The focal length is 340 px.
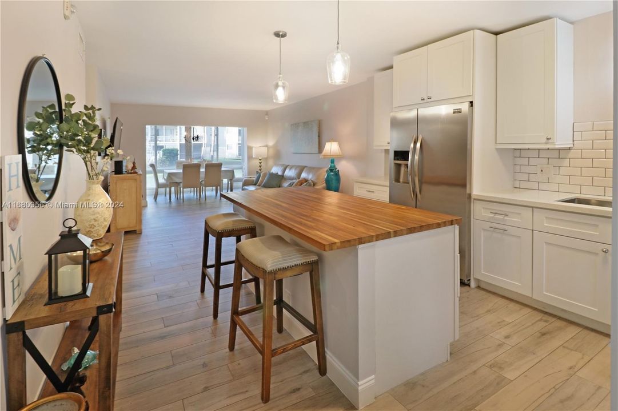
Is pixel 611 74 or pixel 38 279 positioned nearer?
pixel 38 279

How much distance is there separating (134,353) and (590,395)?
2.57 metres

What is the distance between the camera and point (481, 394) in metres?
1.77

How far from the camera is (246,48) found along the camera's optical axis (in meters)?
3.75

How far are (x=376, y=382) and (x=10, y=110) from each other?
2038mm

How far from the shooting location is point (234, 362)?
6.78ft

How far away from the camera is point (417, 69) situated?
353 cm

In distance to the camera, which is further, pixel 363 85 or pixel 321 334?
pixel 363 85

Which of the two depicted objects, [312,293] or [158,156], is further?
[158,156]

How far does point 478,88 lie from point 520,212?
114cm

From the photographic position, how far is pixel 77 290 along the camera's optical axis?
1.38m

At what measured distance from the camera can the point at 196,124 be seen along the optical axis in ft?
28.6

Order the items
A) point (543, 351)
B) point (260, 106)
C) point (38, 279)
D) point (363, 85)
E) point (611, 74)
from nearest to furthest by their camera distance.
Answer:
point (38, 279) < point (543, 351) < point (611, 74) < point (363, 85) < point (260, 106)

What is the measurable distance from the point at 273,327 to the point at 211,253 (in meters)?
2.04

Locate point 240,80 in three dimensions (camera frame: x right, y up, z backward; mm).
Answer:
(-1060, 1955, -5355)

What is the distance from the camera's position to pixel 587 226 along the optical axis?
7.72 feet

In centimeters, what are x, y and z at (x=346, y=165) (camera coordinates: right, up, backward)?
(66, 71, -604)

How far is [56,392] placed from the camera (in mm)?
1559

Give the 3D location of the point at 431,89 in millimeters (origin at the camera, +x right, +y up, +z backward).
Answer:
(1200, 1136, -3355)

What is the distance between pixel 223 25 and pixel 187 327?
2.57 metres

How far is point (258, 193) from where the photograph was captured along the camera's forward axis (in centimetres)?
301

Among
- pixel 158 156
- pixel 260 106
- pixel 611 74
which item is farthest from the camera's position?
pixel 158 156

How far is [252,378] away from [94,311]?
0.98m
